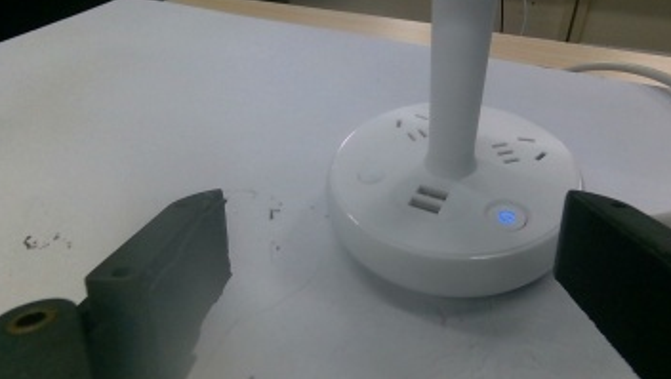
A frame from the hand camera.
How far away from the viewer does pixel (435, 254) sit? 15.3 centimetres.
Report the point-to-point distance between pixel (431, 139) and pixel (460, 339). 8.3 centimetres.
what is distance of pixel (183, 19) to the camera 47.5 centimetres.
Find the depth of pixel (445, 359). 15.2 centimetres.
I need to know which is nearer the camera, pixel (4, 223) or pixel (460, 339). Pixel (460, 339).
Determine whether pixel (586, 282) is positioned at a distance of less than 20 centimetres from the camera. Yes.
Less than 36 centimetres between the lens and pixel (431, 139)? Yes.
